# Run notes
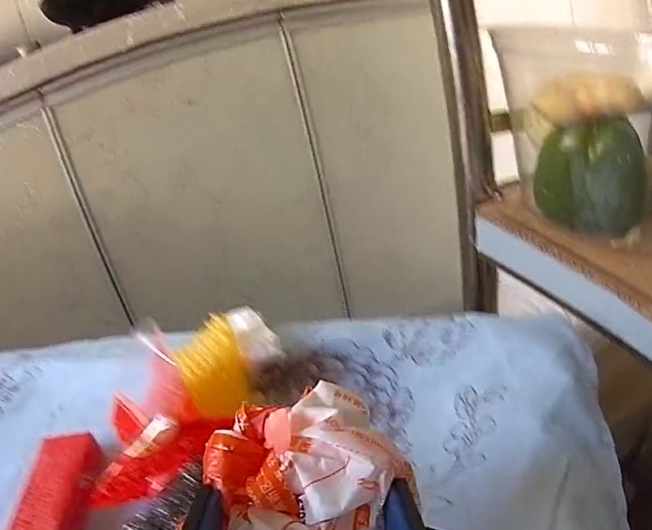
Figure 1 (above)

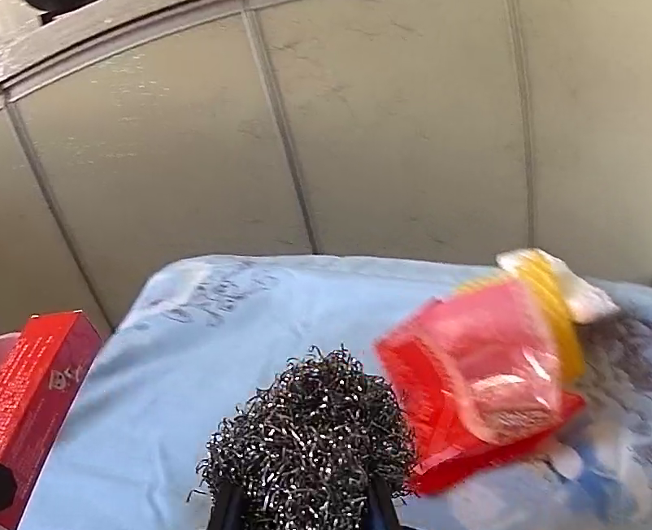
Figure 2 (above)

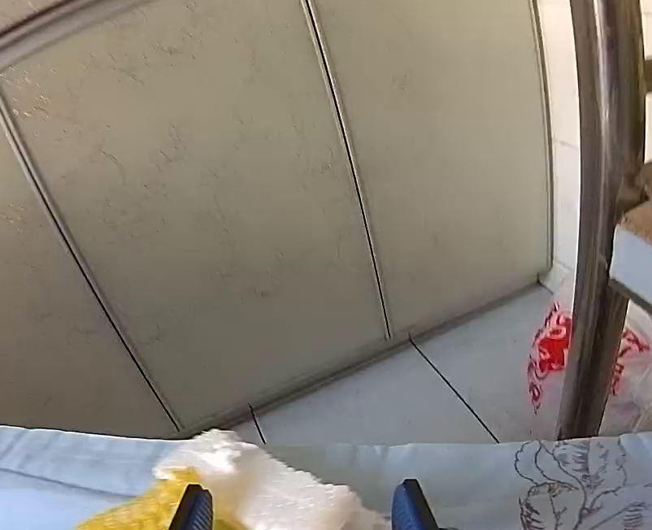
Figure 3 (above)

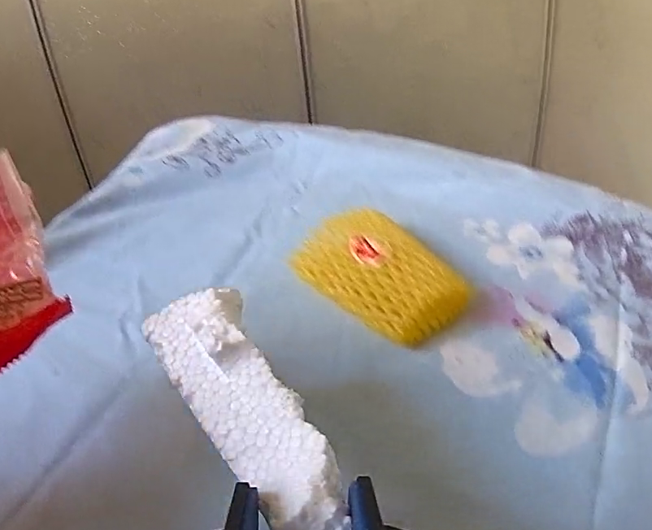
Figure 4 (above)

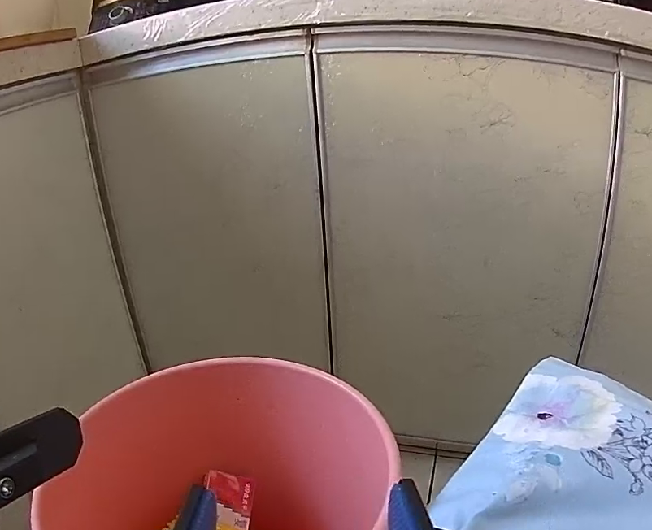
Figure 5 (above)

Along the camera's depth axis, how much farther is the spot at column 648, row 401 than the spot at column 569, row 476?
Roughly 5.4 cm
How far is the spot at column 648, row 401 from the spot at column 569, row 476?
Roughly 11.0 cm
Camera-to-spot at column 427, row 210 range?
Roughly 67.8 cm
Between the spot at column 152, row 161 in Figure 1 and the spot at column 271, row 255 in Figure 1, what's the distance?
Roughly 27.3 cm
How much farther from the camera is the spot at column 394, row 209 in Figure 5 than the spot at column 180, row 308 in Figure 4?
52.9 cm
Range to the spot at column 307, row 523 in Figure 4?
Roughly 10.6 cm
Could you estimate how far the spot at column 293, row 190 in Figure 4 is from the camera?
Roughly 32.6 cm
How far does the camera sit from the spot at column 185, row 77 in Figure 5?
Roughly 68.2 cm
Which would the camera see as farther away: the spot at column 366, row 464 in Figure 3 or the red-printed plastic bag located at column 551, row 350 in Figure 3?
The red-printed plastic bag located at column 551, row 350 in Figure 3
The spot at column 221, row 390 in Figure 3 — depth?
Roughly 78.4 cm
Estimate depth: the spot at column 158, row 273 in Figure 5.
Roughly 84.0 cm
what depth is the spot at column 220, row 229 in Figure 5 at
Roughly 77.4 cm
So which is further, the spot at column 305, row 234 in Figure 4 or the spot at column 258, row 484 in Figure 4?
The spot at column 305, row 234 in Figure 4
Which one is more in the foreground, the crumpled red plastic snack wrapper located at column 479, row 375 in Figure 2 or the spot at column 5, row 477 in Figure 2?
The spot at column 5, row 477 in Figure 2
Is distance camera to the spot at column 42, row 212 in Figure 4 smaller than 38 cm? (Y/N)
N
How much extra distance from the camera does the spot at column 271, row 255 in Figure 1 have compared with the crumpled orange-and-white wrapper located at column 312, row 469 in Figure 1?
Roughly 79.2 cm
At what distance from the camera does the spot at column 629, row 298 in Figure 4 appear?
Roughly 23.3 cm
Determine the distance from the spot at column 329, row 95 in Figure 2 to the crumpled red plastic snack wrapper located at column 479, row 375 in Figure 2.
Roughly 60.2 cm
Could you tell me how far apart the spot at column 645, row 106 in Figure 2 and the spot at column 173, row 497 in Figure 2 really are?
Roughly 97.4 cm
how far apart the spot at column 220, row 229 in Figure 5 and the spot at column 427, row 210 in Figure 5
Roughly 31.7 cm
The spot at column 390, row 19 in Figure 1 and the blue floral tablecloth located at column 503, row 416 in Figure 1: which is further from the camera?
The spot at column 390, row 19 in Figure 1
